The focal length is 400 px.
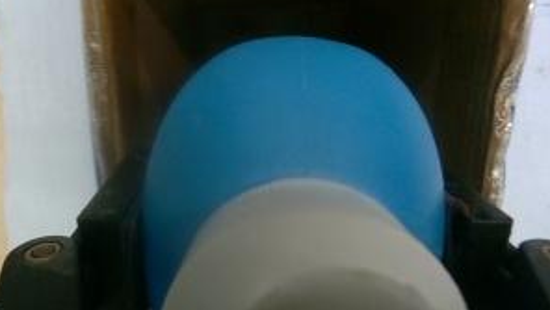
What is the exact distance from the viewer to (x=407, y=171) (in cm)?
8.0

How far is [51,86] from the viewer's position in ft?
0.86

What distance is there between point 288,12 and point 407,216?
0.20m

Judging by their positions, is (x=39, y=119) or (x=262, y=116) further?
(x=39, y=119)

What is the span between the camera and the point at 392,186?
0.08m

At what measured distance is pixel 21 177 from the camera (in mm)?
278

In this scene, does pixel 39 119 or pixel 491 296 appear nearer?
pixel 491 296

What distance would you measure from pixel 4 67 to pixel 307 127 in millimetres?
274

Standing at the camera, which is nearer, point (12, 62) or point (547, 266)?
point (547, 266)

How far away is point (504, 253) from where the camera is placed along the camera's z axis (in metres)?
0.08

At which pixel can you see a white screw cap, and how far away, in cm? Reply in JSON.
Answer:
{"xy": [314, 277], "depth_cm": 4.9}

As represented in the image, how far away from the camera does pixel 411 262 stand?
2.07 inches

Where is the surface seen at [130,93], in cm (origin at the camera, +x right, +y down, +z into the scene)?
(-3.9, -1.6, 10.5)

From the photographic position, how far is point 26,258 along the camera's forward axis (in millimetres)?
63

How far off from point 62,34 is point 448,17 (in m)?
0.24

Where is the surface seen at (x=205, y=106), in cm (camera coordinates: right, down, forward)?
(-1.3, -0.9, 7.6)

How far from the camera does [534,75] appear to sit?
263mm
